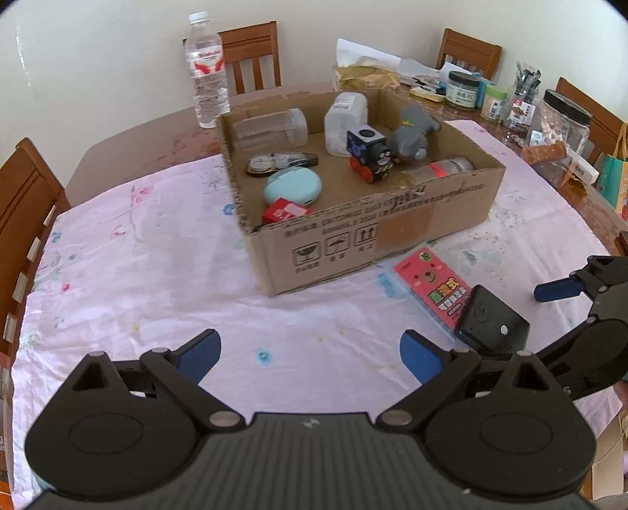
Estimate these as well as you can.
- Looking at this photo, is point (311, 28) or point (95, 145) farther from where the picture was taken?
- Point (311, 28) is deeper.
- Looking at this photo, is point (210, 78) or point (548, 233) farther from where the picture was taken?
- Point (210, 78) is deeper.
- Looking at this photo, is point (475, 138) or point (444, 199) farther from where the picture was taken?
- Point (475, 138) is deeper.
- From this vantage point, how far off is point (201, 145)? Report lengths in centimeters. Round it.
- Approximately 43 cm.
- I'd like to know the distance between point (210, 78) and point (95, 145). Report lengths in centimeters. Round it.
- It's about 36 cm.
- How far is point (475, 138) located from point (548, 233)? Report lengths in centimeters. Round it.
- Somewhere around 23 cm.
- How far is point (311, 28) away from point (201, 145)? Report lengths in centimeters. Round it.
- They're about 102 cm apart.
